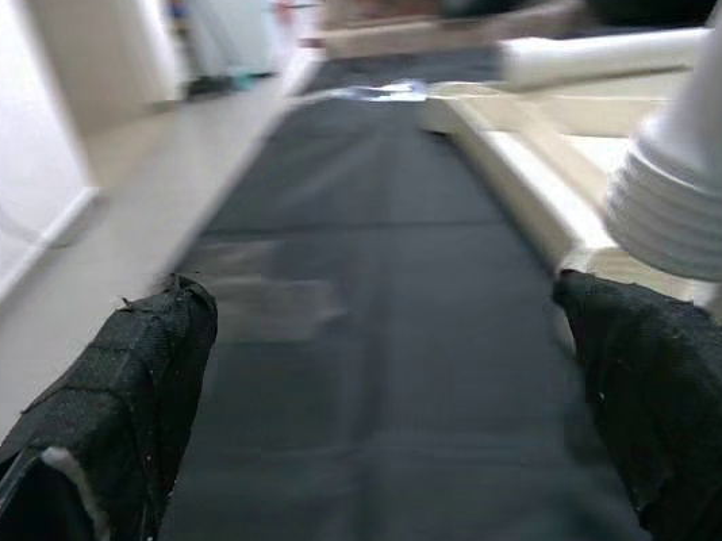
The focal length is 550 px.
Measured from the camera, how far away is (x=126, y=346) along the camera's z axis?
0.244 feet

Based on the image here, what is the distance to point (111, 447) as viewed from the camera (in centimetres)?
6.5

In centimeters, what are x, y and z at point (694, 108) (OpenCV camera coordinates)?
(10.8, -5.3, 17.6)

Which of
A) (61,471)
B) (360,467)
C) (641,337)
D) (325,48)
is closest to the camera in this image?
(61,471)

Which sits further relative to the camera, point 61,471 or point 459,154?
point 459,154

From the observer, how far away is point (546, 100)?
1.702 feet

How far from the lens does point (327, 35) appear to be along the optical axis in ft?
3.673

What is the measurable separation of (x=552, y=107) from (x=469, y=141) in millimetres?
93

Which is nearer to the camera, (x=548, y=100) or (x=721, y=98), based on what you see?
(x=721, y=98)

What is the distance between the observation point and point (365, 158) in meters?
0.530

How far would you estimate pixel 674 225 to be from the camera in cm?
19.1

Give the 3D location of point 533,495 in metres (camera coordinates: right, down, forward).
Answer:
(0.067, 0.087, 0.215)

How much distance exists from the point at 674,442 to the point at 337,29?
1191mm

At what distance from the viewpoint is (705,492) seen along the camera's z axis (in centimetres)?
6.7

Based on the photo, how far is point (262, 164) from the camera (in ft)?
1.815

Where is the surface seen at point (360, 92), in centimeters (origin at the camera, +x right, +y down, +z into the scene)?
(-0.1, -24.1, 73.4)

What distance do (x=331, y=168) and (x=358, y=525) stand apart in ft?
1.201

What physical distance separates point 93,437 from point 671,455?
0.072 meters

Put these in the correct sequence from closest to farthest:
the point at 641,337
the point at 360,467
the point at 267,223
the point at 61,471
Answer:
the point at 61,471 → the point at 641,337 → the point at 360,467 → the point at 267,223

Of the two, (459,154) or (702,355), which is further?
(459,154)

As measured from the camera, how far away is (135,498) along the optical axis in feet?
0.231

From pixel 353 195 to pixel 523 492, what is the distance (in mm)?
299

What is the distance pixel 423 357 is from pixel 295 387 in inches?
2.70
